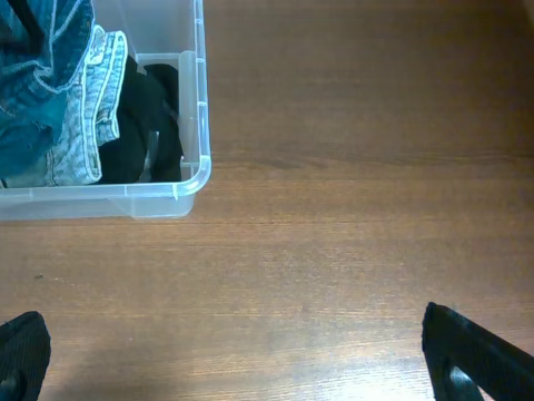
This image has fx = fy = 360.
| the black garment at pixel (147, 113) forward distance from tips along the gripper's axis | 0.322 m |
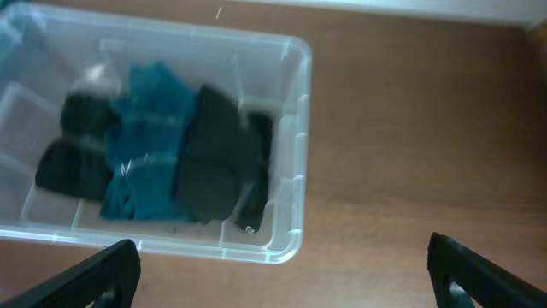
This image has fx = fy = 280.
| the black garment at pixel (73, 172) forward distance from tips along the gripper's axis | 0.252 m |
